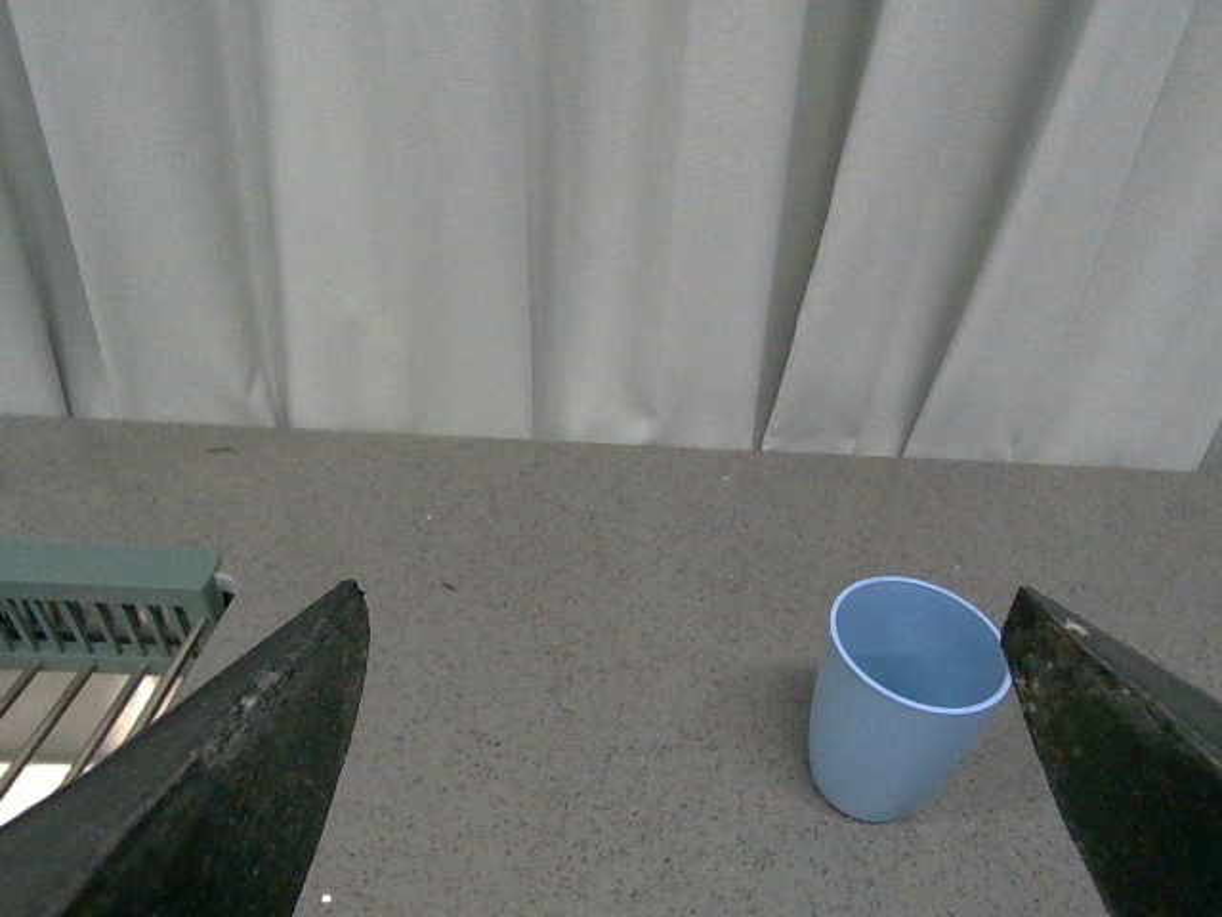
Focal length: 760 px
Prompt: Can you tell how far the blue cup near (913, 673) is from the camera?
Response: about 389 mm

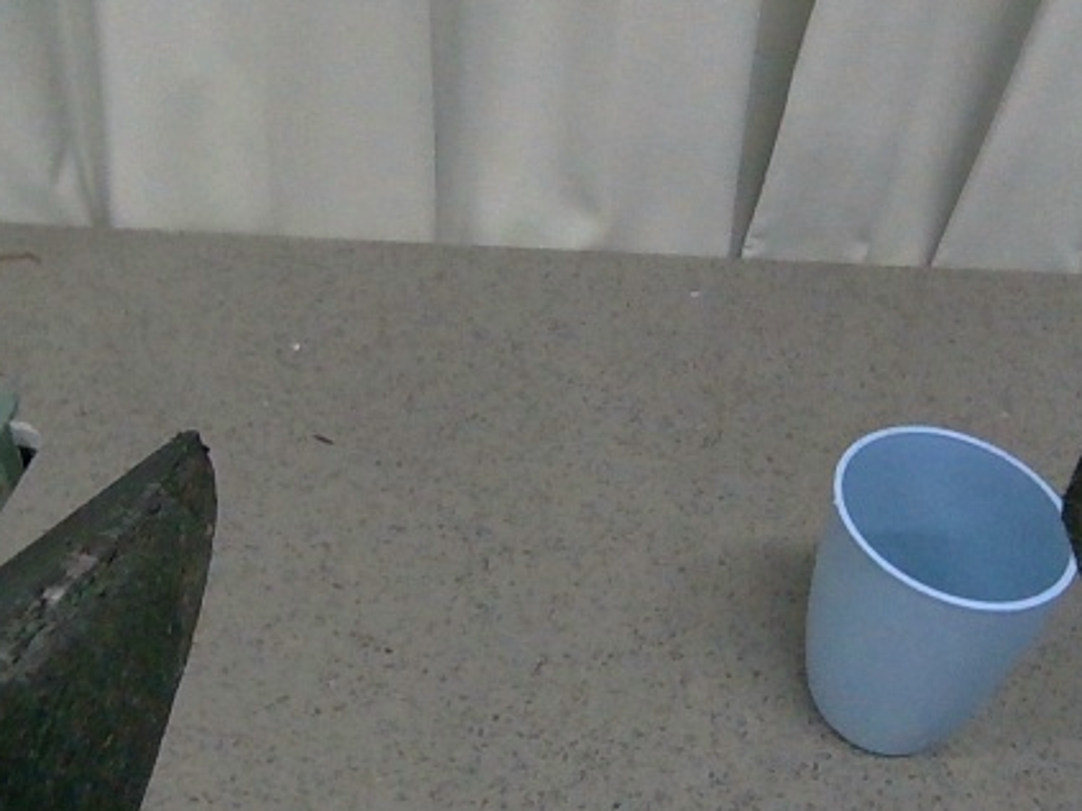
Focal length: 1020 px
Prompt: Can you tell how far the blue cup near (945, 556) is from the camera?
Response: about 389 mm

